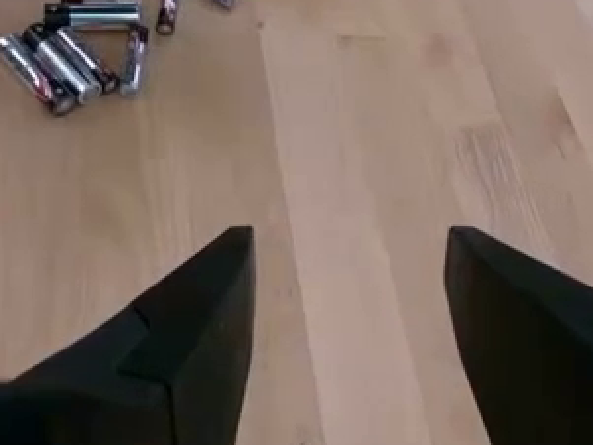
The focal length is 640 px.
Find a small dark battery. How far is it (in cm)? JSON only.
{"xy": [83, 85], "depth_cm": 31.5}
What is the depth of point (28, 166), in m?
0.30
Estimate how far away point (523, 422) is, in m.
0.08
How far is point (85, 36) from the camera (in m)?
0.35
